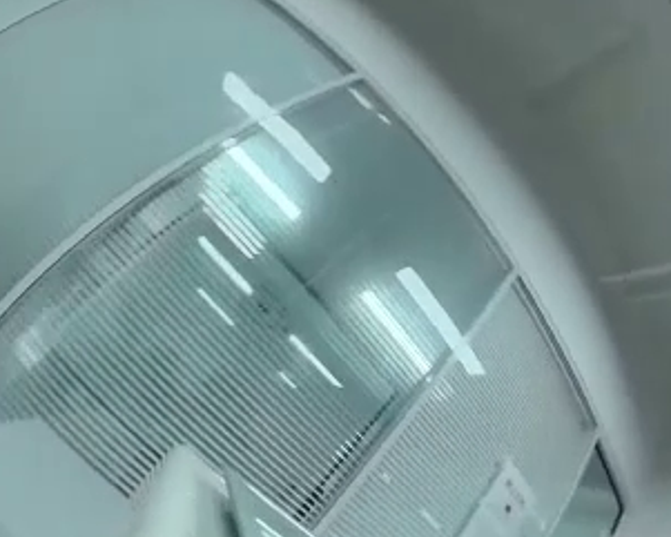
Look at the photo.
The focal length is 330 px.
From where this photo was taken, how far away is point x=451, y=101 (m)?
1.65 meters
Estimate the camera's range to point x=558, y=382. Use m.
1.39 meters
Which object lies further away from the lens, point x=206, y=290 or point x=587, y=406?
Point x=587, y=406
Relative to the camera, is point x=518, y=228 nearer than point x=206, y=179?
No
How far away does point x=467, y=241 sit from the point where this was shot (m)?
1.38 meters
